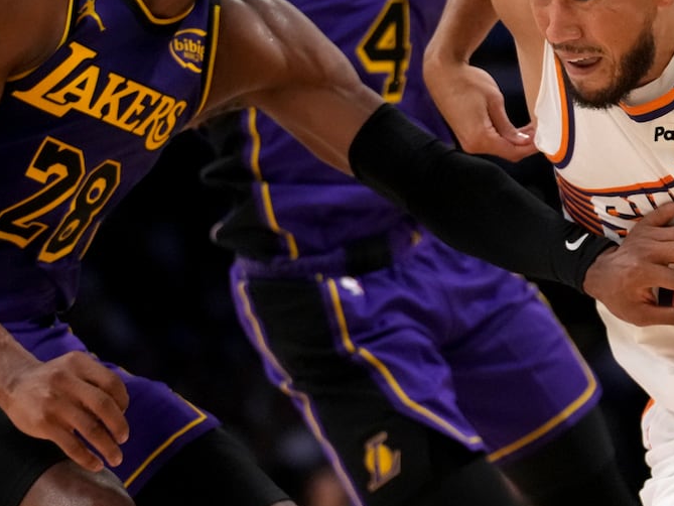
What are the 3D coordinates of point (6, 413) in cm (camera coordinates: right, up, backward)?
(-59, -29, -322)

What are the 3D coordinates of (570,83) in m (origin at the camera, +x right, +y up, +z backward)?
(0.50, 0.36, -3.71)

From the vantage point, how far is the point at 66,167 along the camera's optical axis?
3.63 metres

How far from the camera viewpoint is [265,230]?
5023 millimetres

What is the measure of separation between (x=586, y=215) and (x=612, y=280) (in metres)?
0.43

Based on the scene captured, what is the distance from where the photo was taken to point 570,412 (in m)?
4.86

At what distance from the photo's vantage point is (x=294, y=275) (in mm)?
5003

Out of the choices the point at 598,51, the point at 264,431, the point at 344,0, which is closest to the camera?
the point at 598,51

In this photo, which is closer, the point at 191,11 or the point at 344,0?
the point at 191,11

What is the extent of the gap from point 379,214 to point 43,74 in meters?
1.63

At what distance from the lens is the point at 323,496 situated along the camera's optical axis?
10333mm

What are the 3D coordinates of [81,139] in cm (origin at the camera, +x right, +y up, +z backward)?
(-52, 23, -362)

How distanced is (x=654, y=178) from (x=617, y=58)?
288mm

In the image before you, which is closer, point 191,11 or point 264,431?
point 191,11

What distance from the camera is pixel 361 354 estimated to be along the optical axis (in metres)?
4.88

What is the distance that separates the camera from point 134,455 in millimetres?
3580

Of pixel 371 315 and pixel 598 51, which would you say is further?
pixel 371 315

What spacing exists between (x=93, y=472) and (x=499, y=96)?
143 centimetres

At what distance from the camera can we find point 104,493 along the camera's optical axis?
3.18 meters

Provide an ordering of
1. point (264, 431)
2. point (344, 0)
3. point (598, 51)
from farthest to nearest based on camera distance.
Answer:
point (264, 431), point (344, 0), point (598, 51)

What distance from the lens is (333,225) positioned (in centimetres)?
496

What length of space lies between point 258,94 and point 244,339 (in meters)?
9.55

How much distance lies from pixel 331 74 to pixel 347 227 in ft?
3.16
